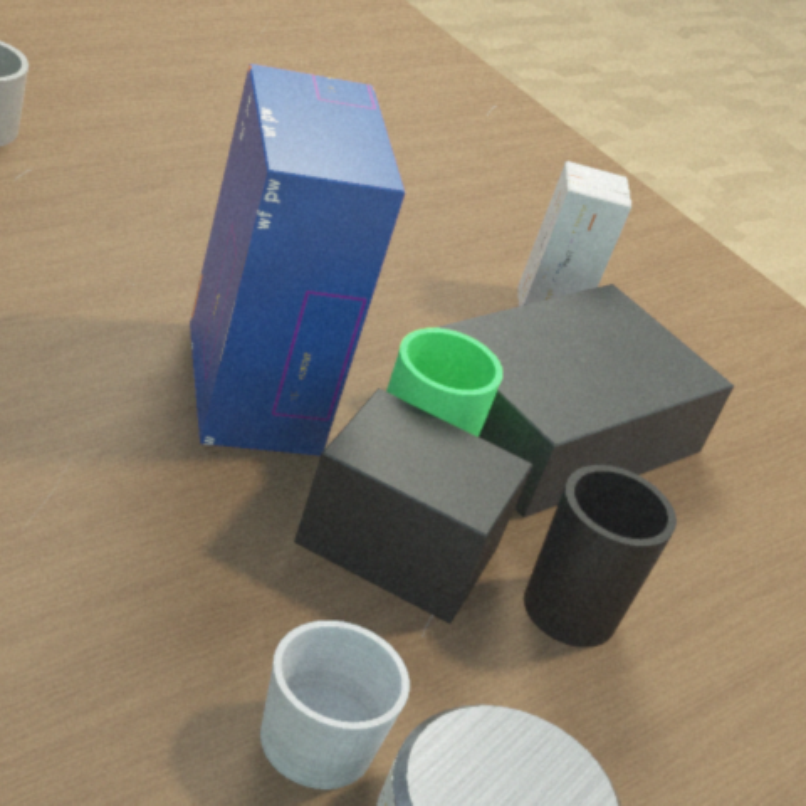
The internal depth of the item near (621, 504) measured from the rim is 6.1 cm.
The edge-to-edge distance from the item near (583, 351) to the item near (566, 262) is 1.5 cm.
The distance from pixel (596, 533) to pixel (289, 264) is 16.6 cm.
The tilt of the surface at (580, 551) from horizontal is 88°.
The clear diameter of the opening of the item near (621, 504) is 4.1 cm.
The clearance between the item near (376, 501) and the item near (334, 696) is 6.4 cm.
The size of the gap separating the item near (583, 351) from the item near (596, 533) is 3.4 cm.
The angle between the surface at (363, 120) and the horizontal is 0°.
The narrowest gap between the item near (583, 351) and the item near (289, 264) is 4.8 cm.
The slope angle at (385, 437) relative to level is 0°.
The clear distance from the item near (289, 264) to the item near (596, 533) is 10.9 cm.
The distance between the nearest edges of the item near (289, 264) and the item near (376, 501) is 1.6 cm.
